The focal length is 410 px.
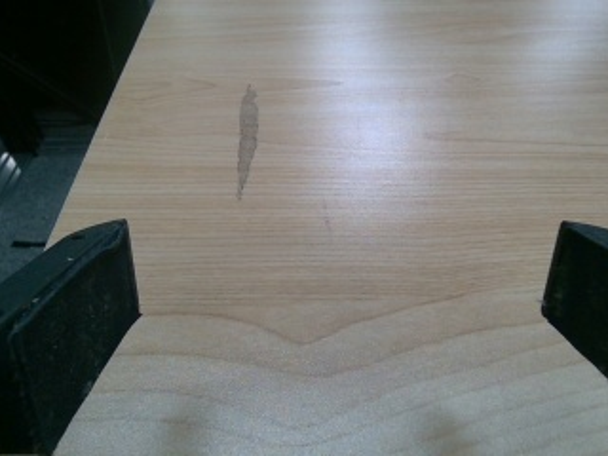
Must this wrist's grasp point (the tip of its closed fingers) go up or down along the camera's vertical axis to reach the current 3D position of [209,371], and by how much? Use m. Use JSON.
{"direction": "down", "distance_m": 0.041}

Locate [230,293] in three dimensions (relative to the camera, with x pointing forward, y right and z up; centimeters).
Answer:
(14.2, -2.5, -2.3)

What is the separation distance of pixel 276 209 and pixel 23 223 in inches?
43.46

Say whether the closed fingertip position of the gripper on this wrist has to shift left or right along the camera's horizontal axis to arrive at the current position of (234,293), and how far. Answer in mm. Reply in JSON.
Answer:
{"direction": "left", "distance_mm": 32}

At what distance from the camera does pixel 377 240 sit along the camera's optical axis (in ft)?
0.53

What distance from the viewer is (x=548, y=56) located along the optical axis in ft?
0.91

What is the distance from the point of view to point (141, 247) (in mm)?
155

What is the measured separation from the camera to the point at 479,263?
6.05 inches

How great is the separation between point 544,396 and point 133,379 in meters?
0.12

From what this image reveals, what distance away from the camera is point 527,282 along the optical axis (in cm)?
14.9

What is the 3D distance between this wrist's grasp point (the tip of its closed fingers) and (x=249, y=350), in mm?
47

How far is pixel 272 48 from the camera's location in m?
0.27

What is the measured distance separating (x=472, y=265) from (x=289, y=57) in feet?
0.58

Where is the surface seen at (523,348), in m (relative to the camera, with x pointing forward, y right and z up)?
(0.131, 0.069, -0.038)

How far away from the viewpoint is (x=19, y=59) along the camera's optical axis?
1.06 m

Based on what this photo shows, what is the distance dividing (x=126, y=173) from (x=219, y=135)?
48 mm

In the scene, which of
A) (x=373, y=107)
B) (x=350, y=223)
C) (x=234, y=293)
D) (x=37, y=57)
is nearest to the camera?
(x=234, y=293)

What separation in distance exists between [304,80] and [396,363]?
175 mm

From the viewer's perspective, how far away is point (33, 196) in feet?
3.58

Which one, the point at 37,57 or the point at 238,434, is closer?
the point at 238,434

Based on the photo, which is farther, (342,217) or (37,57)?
(37,57)

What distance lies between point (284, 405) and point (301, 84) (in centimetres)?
18.1

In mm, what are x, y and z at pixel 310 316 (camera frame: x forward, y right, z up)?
(137, 2, -29)

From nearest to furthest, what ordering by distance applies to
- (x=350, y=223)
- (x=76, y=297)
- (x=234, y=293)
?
(x=76, y=297), (x=234, y=293), (x=350, y=223)

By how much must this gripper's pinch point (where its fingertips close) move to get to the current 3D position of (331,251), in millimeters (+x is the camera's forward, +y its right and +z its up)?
(44, 2, -7)

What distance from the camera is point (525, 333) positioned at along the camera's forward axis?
0.442 ft

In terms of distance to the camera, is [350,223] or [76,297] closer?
[76,297]
